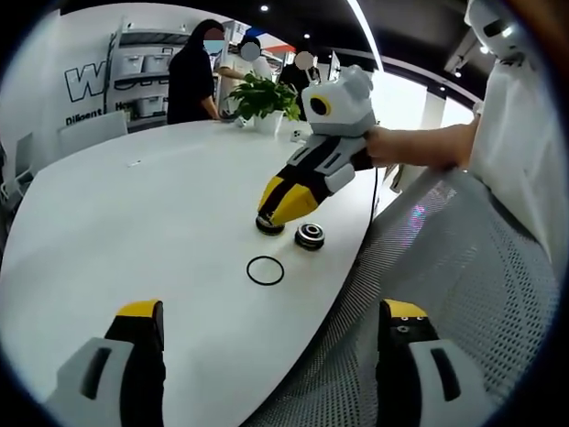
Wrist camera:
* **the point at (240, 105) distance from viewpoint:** 824 mm
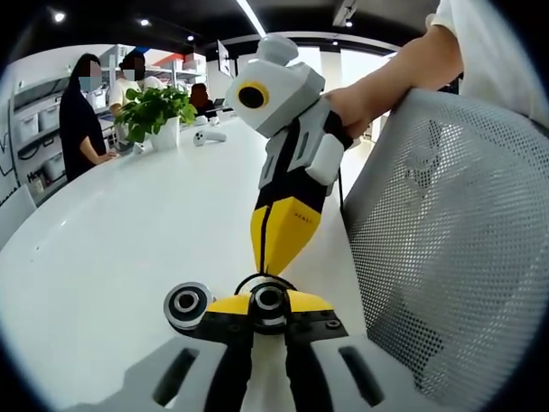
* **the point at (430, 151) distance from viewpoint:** 136 mm
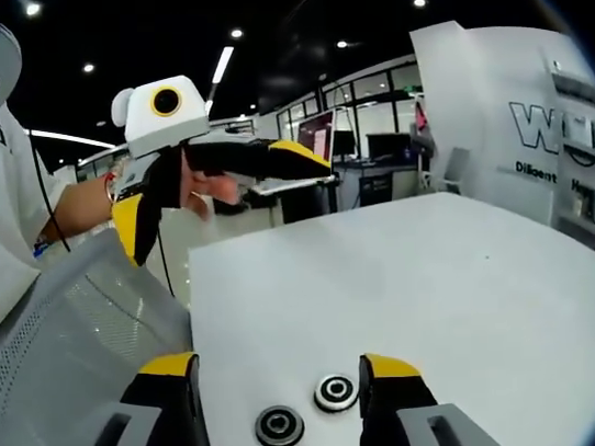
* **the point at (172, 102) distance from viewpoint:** 156 mm
